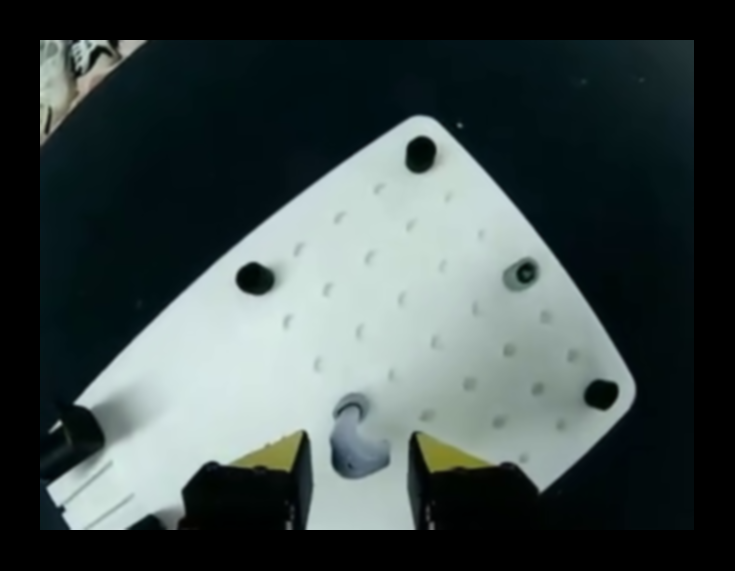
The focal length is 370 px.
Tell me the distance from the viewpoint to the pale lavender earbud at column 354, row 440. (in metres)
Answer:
0.101
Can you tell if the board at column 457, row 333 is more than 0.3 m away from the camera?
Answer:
No
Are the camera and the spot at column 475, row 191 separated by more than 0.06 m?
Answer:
Yes
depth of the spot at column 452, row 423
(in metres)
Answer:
0.128
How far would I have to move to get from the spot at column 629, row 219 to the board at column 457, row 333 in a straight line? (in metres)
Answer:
0.106
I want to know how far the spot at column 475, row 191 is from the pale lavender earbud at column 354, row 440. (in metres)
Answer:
0.104
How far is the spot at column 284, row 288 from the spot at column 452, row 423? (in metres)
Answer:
0.083
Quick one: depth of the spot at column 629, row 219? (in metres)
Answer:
0.142
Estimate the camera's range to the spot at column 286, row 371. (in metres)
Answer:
0.135
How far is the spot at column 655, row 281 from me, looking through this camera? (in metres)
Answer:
0.137
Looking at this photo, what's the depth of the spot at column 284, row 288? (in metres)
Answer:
0.139
